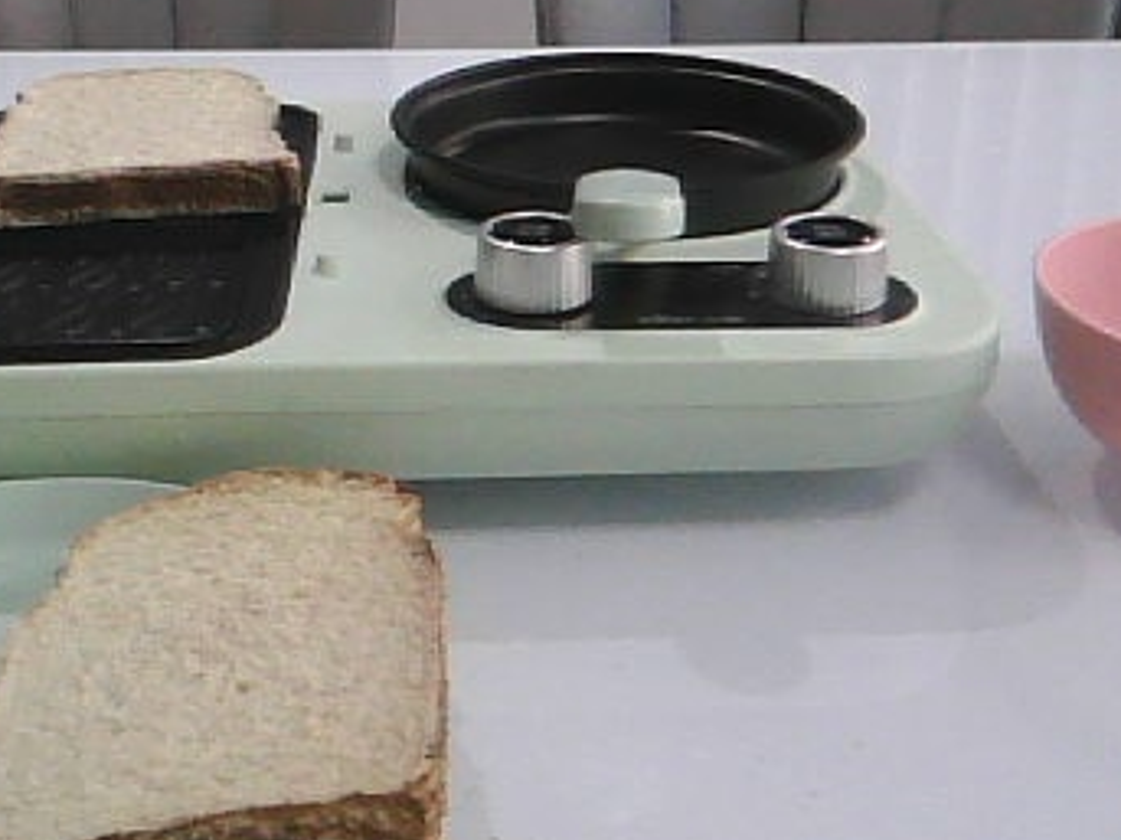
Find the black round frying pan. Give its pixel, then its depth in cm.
(736, 142), 62.4 cm
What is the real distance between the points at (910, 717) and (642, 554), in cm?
9.4
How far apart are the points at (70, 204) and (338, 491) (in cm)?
17.2
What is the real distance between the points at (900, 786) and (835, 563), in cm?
9.4
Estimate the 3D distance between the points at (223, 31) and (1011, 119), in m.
1.16
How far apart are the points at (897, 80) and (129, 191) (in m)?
0.54
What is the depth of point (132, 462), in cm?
43.2
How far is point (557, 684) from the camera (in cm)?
39.6
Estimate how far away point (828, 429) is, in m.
0.43
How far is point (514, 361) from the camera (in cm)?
42.8
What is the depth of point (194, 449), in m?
0.43
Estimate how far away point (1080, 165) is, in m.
0.77
